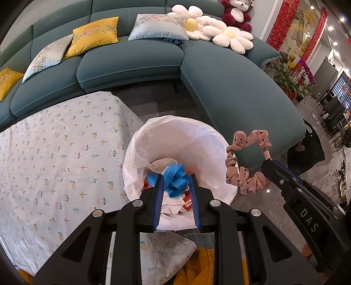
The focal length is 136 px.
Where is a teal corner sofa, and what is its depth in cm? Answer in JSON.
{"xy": [230, 87], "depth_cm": 57.8}
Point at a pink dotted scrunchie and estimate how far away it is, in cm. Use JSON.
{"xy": [245, 175], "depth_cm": 13.7}
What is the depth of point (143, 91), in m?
1.045
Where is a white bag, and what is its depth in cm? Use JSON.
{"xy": [197, 131], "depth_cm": 35.2}
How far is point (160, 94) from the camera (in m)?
1.059
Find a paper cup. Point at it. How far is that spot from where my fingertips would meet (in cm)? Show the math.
Where the fingertips would meet: at (175, 177), depth ≈ 13.1 cm
Paper cup: at (161, 165), depth ≈ 42.0 cm
Forward = object depth - fingertip depth = 42.0 - 13.1 = 28.9 cm
Right of the fingertips ≈ -4.5 cm
Down from the fingertips ≈ 3.6 cm
Total distance = √(forward² + right² + down²) = √(28.9² + (-4.5)² + 3.6²) = 29.5 cm
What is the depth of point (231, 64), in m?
0.726
